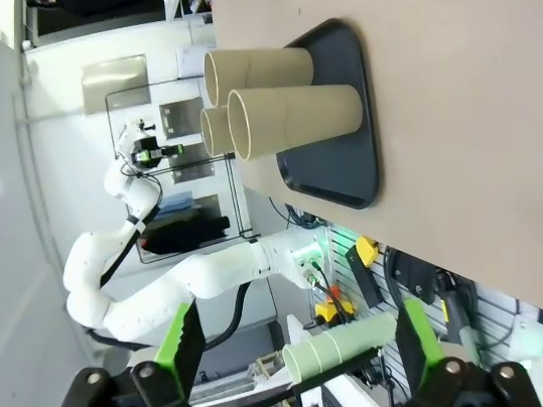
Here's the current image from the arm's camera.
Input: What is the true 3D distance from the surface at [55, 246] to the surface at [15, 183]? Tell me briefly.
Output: Roughly 1.01 metres.
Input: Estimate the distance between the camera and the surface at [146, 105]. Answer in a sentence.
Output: Its depth is about 3.90 metres.
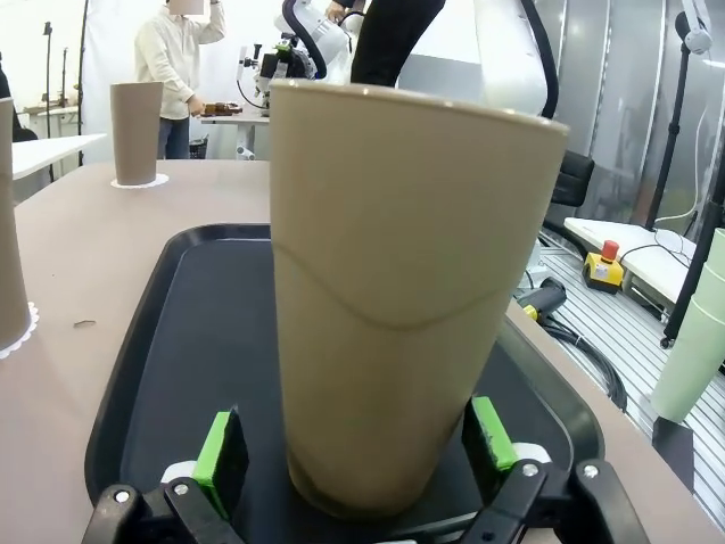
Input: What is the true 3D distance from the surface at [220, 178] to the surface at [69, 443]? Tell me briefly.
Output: Roughly 0.57 metres.
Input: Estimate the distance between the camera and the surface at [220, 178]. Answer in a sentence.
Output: Its depth is about 0.66 metres.
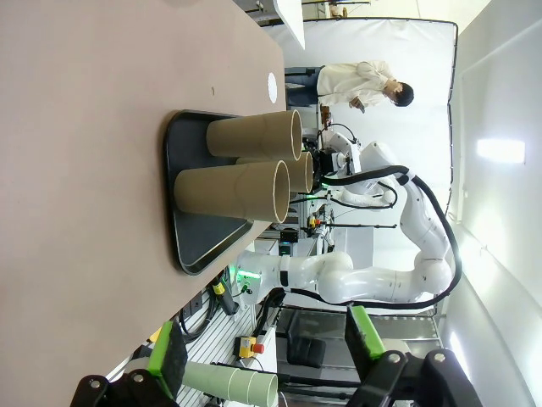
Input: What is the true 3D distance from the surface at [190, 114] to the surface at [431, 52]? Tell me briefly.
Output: Roughly 3.24 metres.
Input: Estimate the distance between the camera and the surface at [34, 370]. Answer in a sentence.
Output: Its depth is about 0.20 metres.
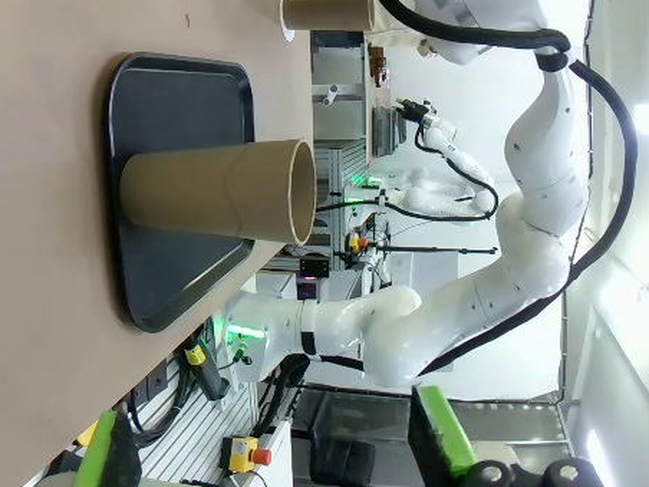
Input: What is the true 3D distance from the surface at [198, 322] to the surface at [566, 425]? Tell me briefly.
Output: Roughly 3.73 metres.
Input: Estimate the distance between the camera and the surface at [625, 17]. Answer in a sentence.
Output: Its depth is about 3.01 metres.
